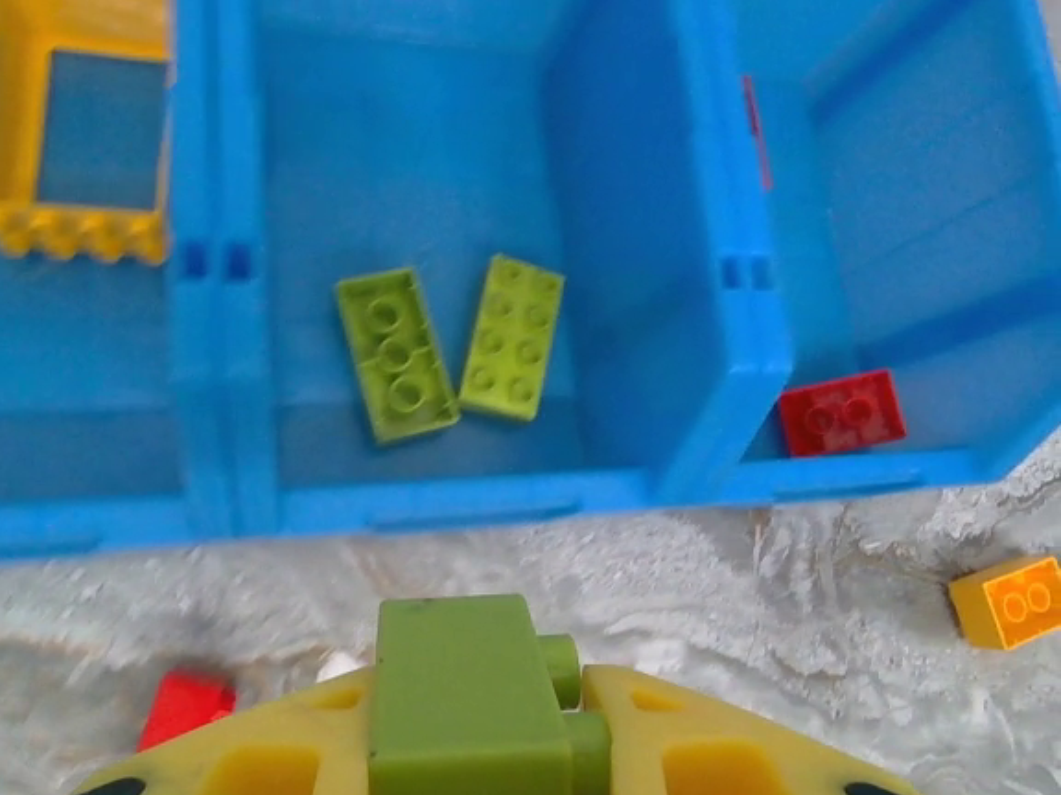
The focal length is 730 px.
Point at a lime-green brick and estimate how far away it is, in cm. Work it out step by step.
Location: (400, 367)
Edges: (374, 274), (419, 433)
Size in the image = √((419 - 374)² + (433 - 274)²) = 165 px
True size ≈ 6.4 cm
Distance = focal length × true size / size in the image = 730 × 6.4 / 165 = 28.3 cm
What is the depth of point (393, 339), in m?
0.28
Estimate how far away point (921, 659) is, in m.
0.34
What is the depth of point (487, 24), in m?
0.32
